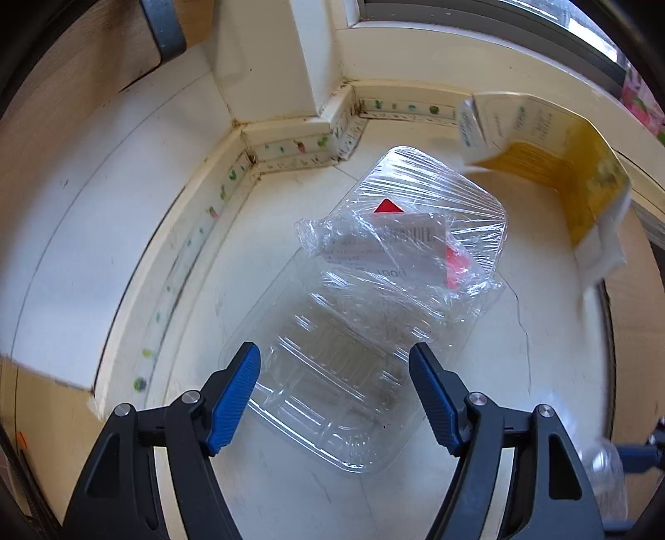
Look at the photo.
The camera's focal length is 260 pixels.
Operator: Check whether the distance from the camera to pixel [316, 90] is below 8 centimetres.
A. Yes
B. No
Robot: B
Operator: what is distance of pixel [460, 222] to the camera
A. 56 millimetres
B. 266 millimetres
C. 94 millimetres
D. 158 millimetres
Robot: D
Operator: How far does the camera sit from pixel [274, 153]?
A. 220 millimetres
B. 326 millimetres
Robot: A
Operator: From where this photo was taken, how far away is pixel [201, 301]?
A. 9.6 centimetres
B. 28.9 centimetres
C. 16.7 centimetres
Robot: C
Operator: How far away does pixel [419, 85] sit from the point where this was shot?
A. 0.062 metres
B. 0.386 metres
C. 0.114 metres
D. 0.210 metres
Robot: D
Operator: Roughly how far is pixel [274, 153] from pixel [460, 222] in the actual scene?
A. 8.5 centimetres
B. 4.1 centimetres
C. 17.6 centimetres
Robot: C
